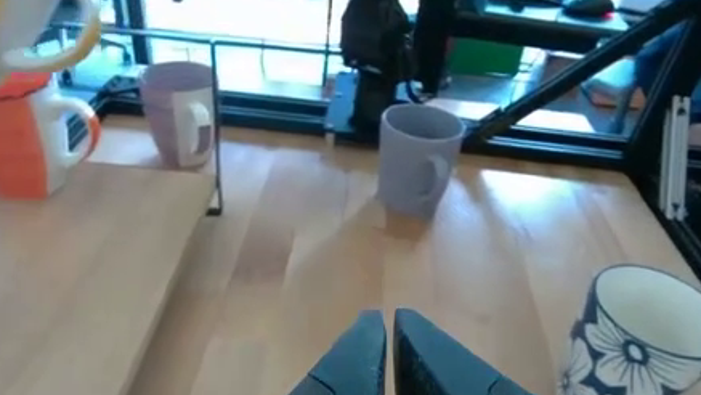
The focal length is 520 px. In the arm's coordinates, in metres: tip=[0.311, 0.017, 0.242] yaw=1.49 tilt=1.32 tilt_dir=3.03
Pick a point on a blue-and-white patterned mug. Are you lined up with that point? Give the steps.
Blue-and-white patterned mug: at (629, 382)
Going straight down, the gripper lands: below the picture
Gap right in the picture ~ 0.192 m
Gap up in the picture ~ 0.139 m
Picture right, in the arm's axes = (cos(yaw), sin(yaw)) = (cos(1.49), sin(1.49)) = (0.081, 0.997)
Picture up, in the arm's axes = (-sin(yaw), cos(yaw)) = (-0.997, 0.081)
Move = gap right * picture right + gap up * picture up = 0.192 * (0.081, 0.997) + 0.139 * (-0.997, 0.081) = (-0.123, 0.203) m
New position = tip + move = (0.311, 0.017) + (-0.123, 0.203) = (0.188, 0.220) m
Distance to move = sqrt((-0.123)**2 + 0.203**2) = 0.237 m
Lined up (within 0.02 m)? 0.237 >= 0.02, so no
